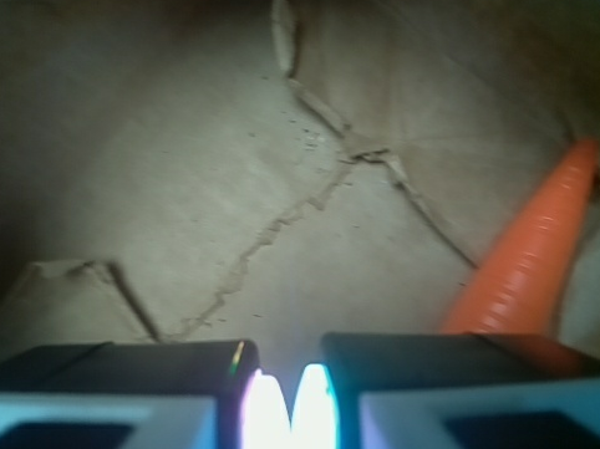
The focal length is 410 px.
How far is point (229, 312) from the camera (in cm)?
15.4
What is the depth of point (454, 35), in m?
0.150
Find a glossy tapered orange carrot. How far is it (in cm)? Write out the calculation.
Position in the image: (532, 248)
Edges: (505, 228), (569, 271)
Apparent size = √((569 - 505)² + (271 - 228)²) = 77 px
Real size ≈ 2.5 cm
Depth = focal length × real size / apparent size = 410 × 2.5 / 77 = 13.3 cm
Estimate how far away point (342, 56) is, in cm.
15.3
